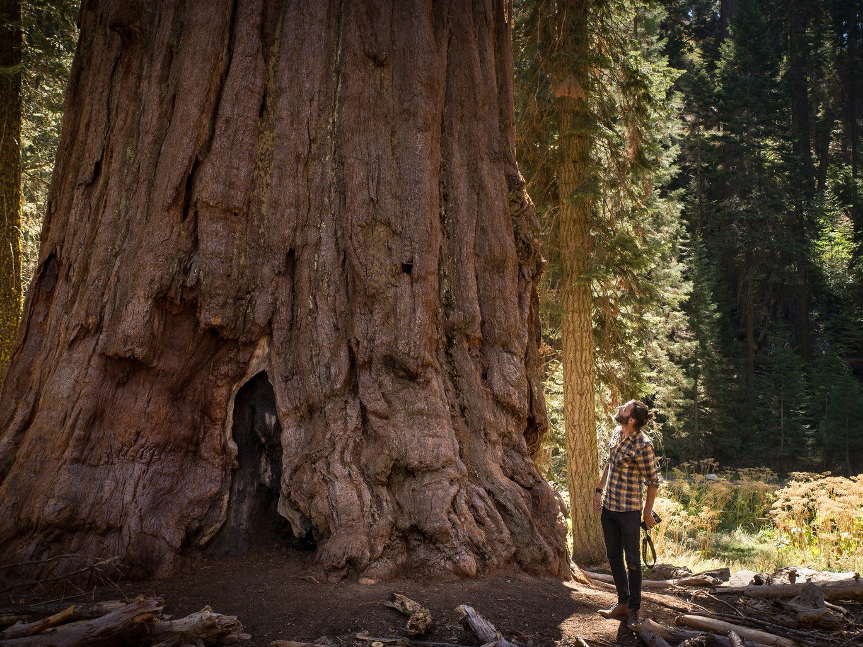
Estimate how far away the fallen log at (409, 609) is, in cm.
407.8
